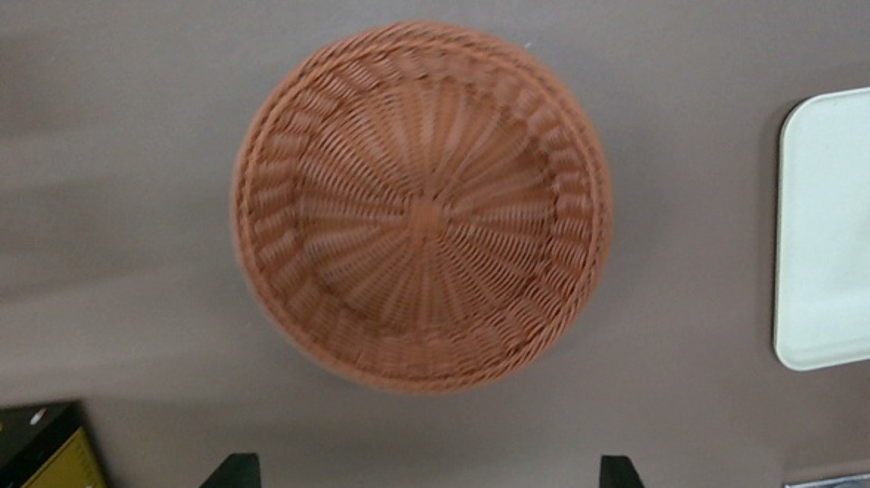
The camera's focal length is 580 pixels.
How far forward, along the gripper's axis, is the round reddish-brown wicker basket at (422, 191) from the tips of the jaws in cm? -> around 33.2 cm
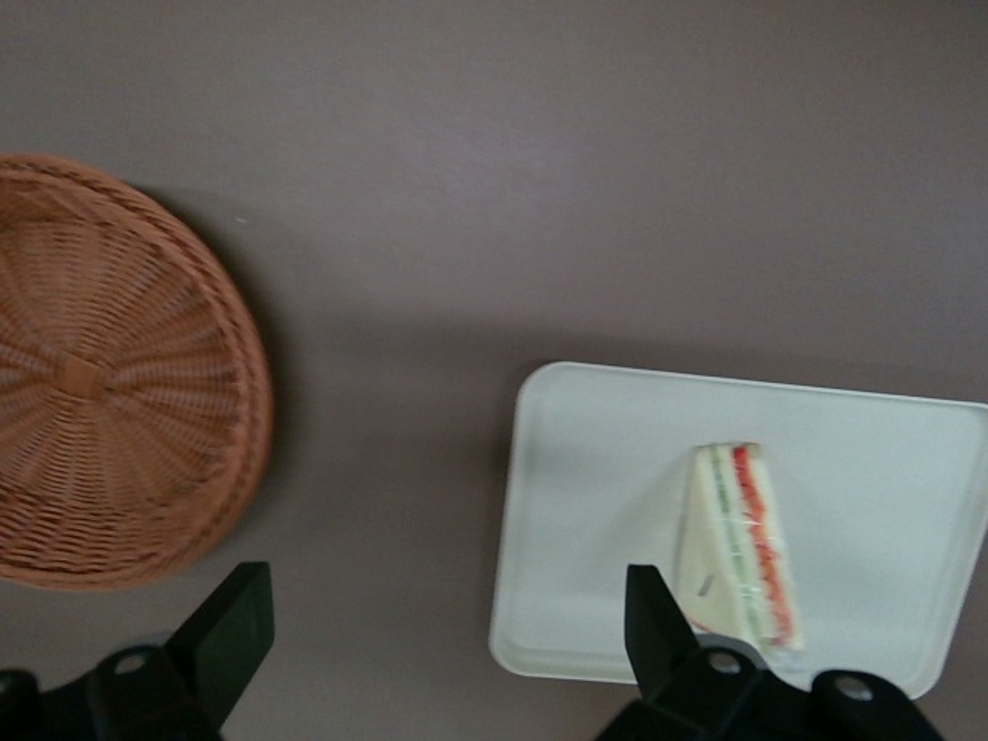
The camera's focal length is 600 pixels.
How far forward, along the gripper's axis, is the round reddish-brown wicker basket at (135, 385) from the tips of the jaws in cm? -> around 27.0 cm
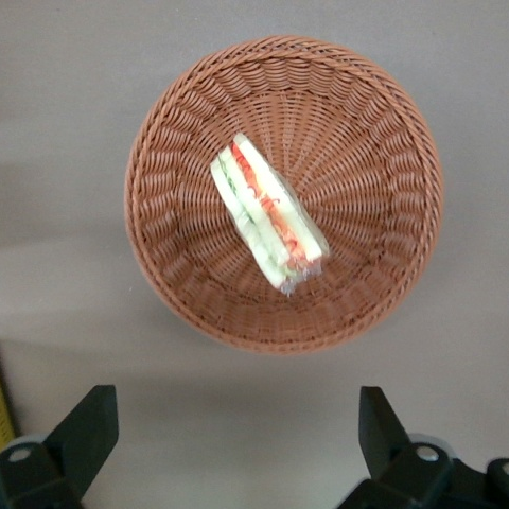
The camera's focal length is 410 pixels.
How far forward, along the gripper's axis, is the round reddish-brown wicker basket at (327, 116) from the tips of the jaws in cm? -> around 25.8 cm
